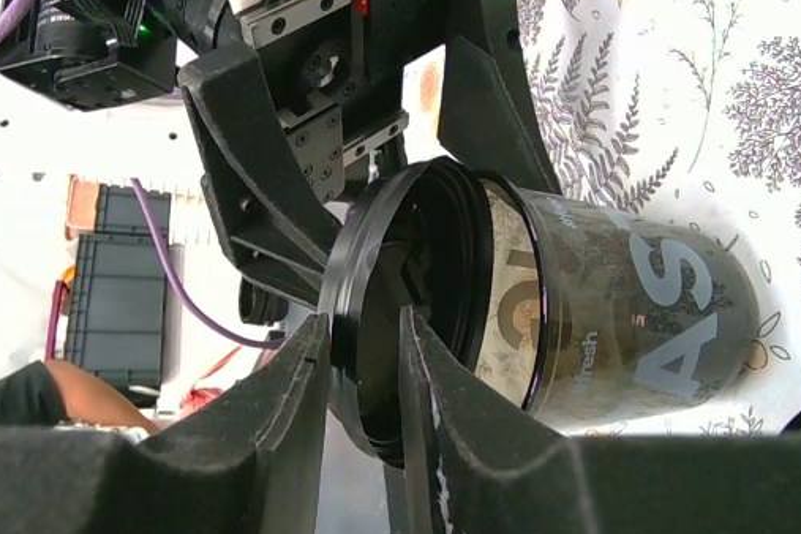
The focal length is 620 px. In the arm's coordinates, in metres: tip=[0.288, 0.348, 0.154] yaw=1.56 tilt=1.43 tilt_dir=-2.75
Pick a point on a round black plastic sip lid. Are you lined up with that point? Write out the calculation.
Round black plastic sip lid: at (413, 245)
Where the gripper would land, going straight down: (504, 333)
Gap right in the picture: about -0.006 m
Gap up in the picture: about 0.023 m
Picture right, in the arm's axes = (cos(yaw), sin(yaw)) = (cos(1.56), sin(1.56)) = (0.011, 1.000)
Picture up, in the arm's axes = (-sin(yaw), cos(yaw)) = (-1.000, 0.011)
Move = gap right * picture right + gap up * picture up = -0.006 * (0.011, 1.000) + 0.023 * (-1.000, 0.011) = (-0.023, -0.006) m
New position = tip + move = (0.288, 0.348) + (-0.023, -0.006) = (0.265, 0.342) m
Distance to move = sqrt((-0.023)^2 + (-0.006)^2) = 0.024 m
Lined up (within 0.02 m)? 0.024 >= 0.02, so no
